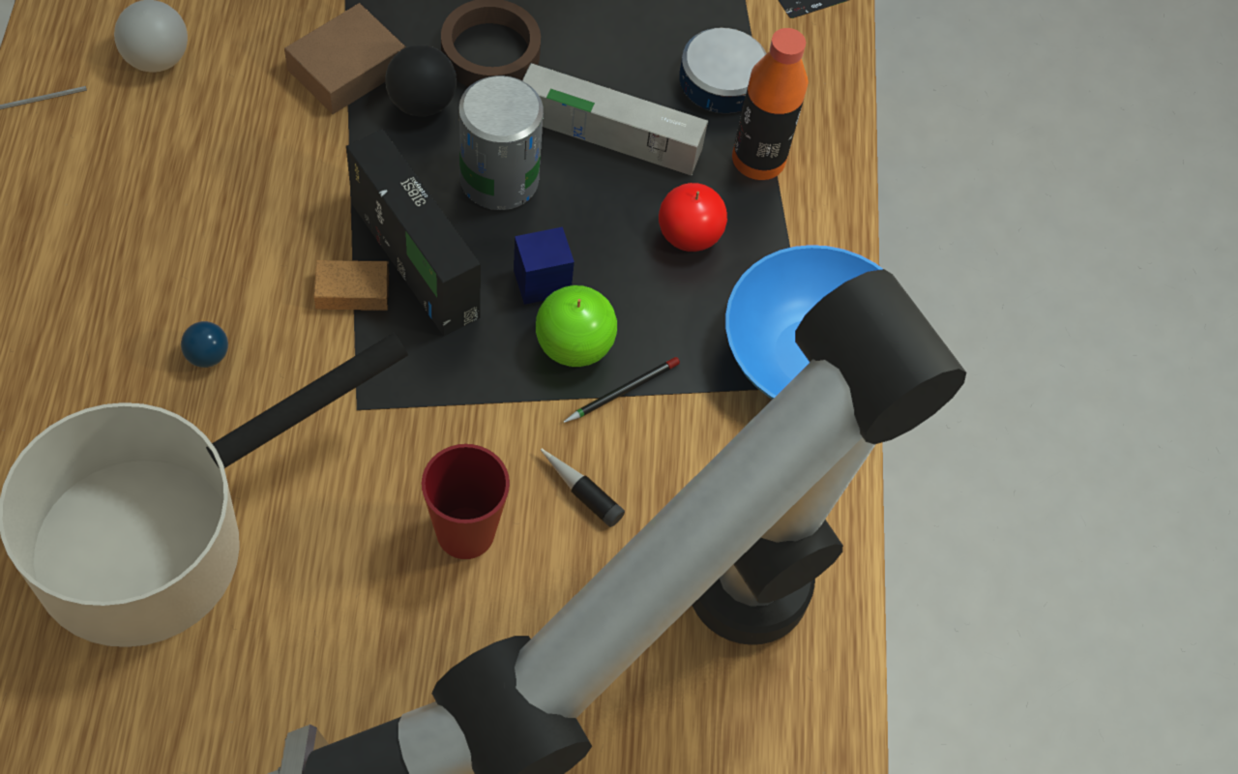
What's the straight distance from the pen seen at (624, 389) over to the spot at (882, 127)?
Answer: ~109cm
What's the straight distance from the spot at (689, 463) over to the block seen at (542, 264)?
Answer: ~22cm
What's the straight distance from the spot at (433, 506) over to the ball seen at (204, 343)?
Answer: ~27cm
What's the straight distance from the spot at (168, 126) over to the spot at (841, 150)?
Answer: ~64cm
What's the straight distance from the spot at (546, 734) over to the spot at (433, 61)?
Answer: ~71cm
